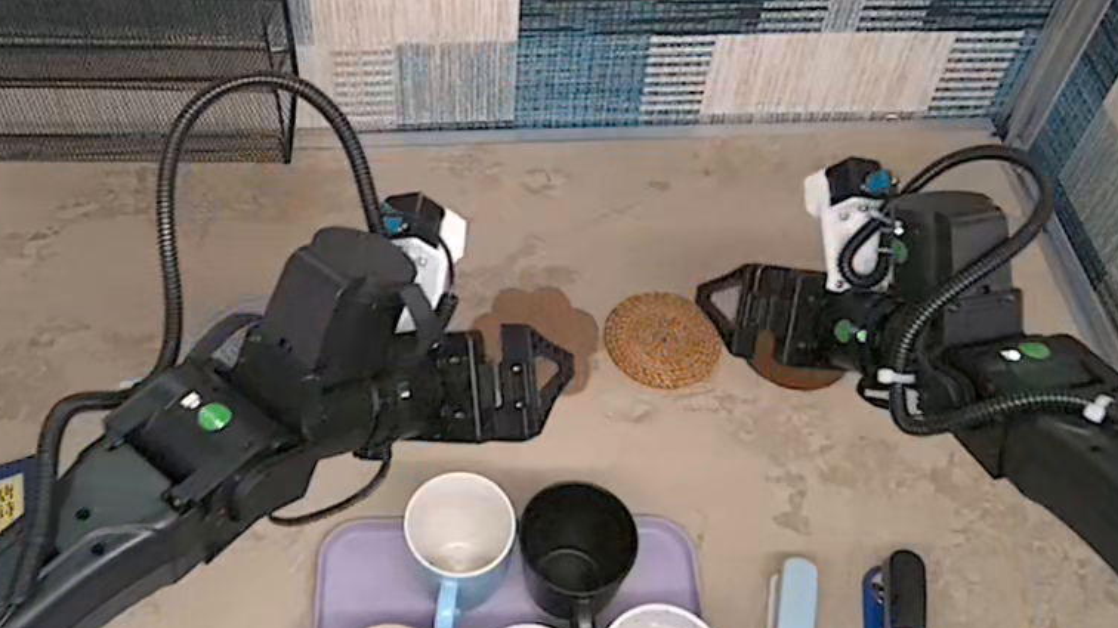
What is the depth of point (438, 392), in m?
0.647
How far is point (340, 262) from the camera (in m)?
0.557
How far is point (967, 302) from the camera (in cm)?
65.3
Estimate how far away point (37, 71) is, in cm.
118.6
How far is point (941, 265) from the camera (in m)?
0.663
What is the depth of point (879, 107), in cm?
125.2
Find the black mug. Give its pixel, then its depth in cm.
(578, 538), 87.2 cm
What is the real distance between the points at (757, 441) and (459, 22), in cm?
50.9
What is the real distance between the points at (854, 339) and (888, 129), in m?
0.603
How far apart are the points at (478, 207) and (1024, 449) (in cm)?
65.6
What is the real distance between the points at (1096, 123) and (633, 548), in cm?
69.6
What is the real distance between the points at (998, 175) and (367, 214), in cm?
84.3
